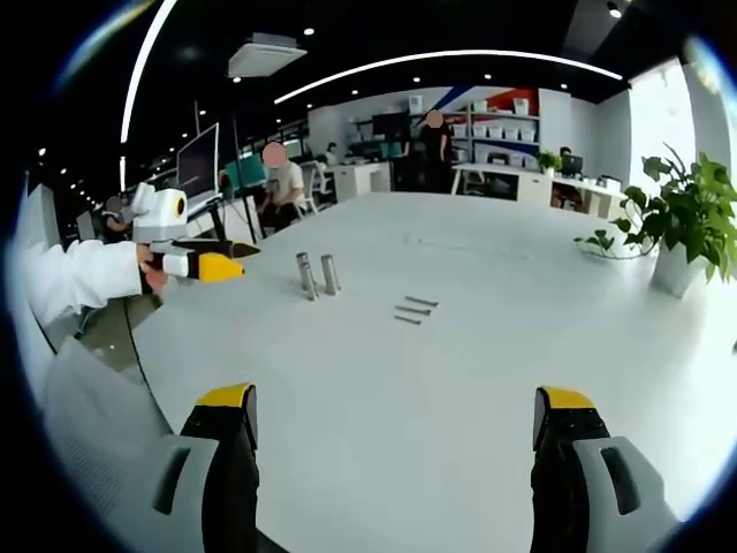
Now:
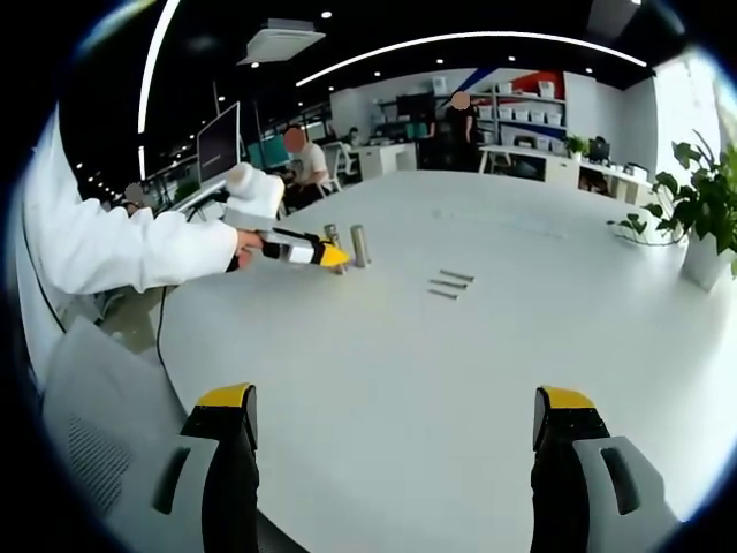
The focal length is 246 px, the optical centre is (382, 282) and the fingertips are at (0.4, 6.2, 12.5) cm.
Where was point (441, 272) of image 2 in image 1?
[406, 298]
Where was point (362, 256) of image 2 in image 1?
[332, 284]
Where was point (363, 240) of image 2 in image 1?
[333, 269]
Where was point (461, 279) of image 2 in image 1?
[425, 305]
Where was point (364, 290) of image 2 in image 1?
[335, 316]
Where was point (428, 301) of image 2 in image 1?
[395, 327]
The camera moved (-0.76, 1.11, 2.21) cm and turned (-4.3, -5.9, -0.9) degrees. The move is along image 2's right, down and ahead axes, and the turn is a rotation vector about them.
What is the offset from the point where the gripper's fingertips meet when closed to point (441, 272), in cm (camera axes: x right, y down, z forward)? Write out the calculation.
Match in image 1: (406, 298)
Lens distortion: small
With the camera's turn undone = (406, 298) rotated by (4.3, 5.9, 0.9) degrees = (432, 280)
Parallax in x = 432 - 441 = -9 px, too small to triangulate
Depth: about 34.3 cm
Right of the camera: about 8.4 cm
Down from the camera: about -1.4 cm
From the fingertips = (right, down, depth) - fingertips = (8.4, -1.4, 34.3) - (0.4, 6.2, 12.5) = (8.0, -7.6, 21.8) cm
Would the fingertips close on that exact spot? no
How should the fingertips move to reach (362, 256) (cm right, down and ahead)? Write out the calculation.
Match in image 1: (332, 284)
Lens distortion: small
With the camera's turn undone = (332, 284) rotated by (4.3, 5.9, 0.9) degrees = (358, 265)
Parallax in y = 265 - 256 = 9 px, too small to triangulate
Depth: about 37.3 cm
Right of the camera = (x - centre x) * depth / focal length = (362 - 382) * 37.3 / 246 = -3.0 cm
Down from the camera = (y - centre y) * depth / focal length = (256 - 282) * 37.3 / 246 = -3.9 cm
From the fingertips = (right, down, depth) - fingertips = (-3.0, -3.9, 37.3) - (0.4, 6.2, 12.5) = (-3.4, -10.1, 24.8) cm
Would the fingertips close on that exact spot? no
